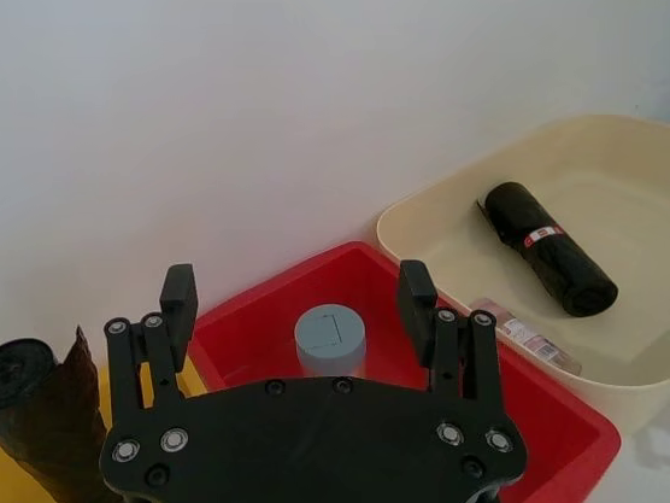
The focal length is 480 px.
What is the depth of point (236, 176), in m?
0.363
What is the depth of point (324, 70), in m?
0.361
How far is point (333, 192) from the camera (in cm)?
41.6
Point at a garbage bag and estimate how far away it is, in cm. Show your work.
Location: (550, 249)
Endpoints: (491, 191), (603, 311)
Size in the image = sqrt((603 - 491)^2 + (311 - 191)^2) = 164 px
Actual size: about 16.1 cm
Distance from the camera = focal length * actual size / size in the image = 480 * 16.1 / 164 = 47.1 cm
